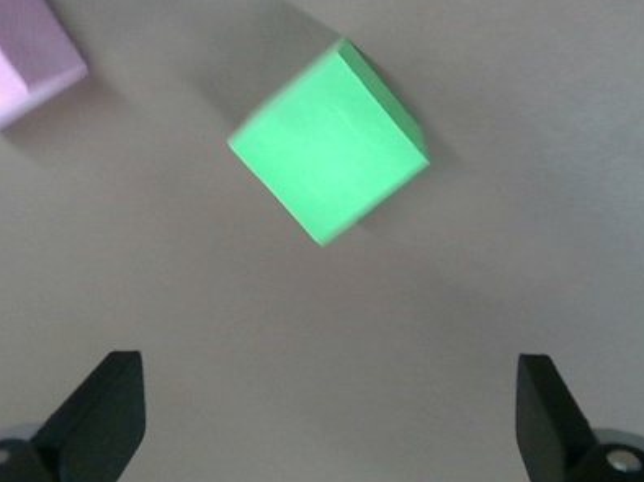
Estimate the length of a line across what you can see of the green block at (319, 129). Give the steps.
Actual size ≈ 6.4 cm
Endpoints: (284, 87), (379, 202)
Size in pixels = sqrt((379 - 284)^2 + (202 - 87)^2) = 149 px
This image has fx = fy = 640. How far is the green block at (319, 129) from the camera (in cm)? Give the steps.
Distance from the camera = focal length * actual size / size in pixels = 640 * 6.4 / 149 = 27.5 cm
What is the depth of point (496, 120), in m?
0.326
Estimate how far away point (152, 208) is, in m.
0.341
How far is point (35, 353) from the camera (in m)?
0.365
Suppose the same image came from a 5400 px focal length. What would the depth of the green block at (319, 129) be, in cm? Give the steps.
Distance from the camera = focal length * actual size / size in pixels = 5400 * 6.4 / 149 = 231.9 cm
